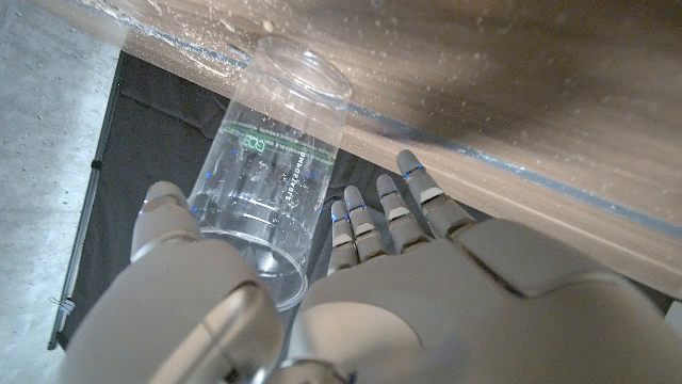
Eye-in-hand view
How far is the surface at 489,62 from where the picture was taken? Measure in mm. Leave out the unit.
71
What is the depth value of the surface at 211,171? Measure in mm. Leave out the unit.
117
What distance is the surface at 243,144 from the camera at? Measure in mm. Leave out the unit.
115
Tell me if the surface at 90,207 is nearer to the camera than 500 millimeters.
no
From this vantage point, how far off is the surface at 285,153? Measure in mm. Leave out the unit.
117
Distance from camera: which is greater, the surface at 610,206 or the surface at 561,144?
surface at 610,206
